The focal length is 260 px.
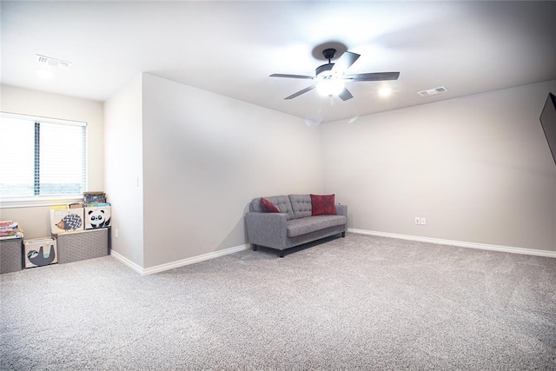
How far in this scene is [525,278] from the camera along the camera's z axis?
2.91 meters

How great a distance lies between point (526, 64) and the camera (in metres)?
3.20

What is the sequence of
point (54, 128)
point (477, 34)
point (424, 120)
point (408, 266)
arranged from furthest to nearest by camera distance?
point (424, 120) > point (54, 128) > point (408, 266) > point (477, 34)

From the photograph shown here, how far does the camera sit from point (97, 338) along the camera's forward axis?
1897mm

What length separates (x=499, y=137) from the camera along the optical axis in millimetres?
4082

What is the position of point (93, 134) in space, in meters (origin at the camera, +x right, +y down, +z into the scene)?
(-3.00, -0.83, 4.29)

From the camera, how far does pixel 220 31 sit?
2.39 m

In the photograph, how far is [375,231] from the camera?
5.35 metres

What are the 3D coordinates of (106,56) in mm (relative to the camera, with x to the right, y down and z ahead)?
(-1848, -1385, 2844)

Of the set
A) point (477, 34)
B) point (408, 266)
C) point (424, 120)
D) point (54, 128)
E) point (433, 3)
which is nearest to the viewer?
point (433, 3)

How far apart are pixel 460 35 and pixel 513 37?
0.57 metres

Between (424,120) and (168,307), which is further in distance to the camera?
(424,120)

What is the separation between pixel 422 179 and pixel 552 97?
3.43 meters

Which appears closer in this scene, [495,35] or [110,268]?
[495,35]

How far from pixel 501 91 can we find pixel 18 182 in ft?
23.7

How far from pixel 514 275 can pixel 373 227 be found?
2.50 metres

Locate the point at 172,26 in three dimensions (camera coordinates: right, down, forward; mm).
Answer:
(-925, -1394, 2314)

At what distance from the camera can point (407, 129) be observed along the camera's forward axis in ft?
16.2

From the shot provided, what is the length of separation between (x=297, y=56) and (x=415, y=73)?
5.33 feet

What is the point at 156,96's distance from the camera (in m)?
3.38

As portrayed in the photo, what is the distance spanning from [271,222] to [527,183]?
381cm

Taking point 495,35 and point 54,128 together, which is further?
point 54,128

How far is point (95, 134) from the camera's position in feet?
14.1
